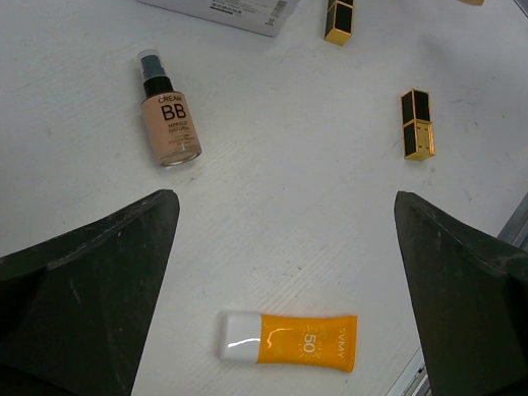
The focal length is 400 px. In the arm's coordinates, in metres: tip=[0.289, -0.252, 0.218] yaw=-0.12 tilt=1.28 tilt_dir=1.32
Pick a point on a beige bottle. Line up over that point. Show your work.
Beige bottle: pixel (167, 116)
Where the gripper would land: (198, 259)
Gap right in the picture ~ -0.039 m
Gap up in the picture ~ 0.102 m
Picture right, in the arm's axes = (cos(yaw), sin(yaw)) = (cos(-0.12), sin(-0.12)) = (0.993, -0.120)
Picture up, in the arm's axes = (-sin(yaw), cos(yaw)) = (0.120, 0.993)
Move = gap right * picture right + gap up * picture up = -0.039 * (0.993, -0.120) + 0.102 * (0.120, 0.993) = (-0.026, 0.106) m
New position = tip + move = (0.289, -0.252) + (-0.026, 0.106) = (0.263, -0.146) m
Distance to move = sqrt((-0.026)**2 + 0.106**2) = 0.109 m
Lined up before the move (within 0.02 m)? 0.109 >= 0.02, so no
